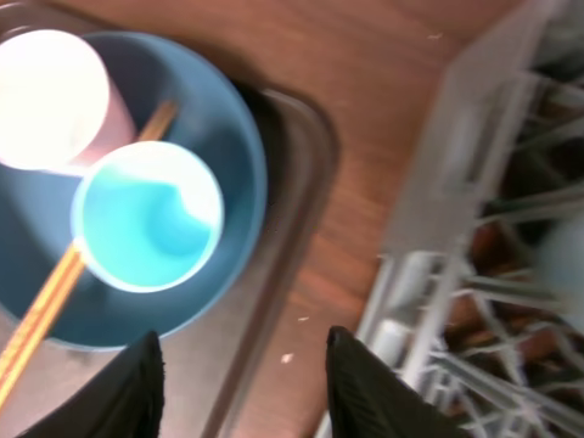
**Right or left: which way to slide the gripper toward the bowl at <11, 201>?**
Left

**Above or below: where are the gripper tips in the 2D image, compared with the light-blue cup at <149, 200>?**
Below

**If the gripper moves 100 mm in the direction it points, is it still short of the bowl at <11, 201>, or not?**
Yes

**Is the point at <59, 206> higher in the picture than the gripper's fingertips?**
Yes

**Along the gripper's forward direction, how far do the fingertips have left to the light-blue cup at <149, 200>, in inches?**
Approximately 7 in

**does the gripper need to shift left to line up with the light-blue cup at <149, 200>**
Yes

